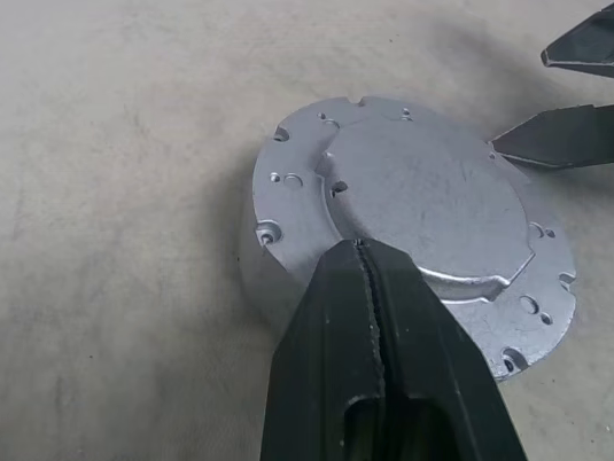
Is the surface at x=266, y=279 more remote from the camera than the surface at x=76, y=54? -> Nope.
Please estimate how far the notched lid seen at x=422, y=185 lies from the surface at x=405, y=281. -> 5.4 centimeters.
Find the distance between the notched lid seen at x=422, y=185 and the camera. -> 12.3 centimeters.
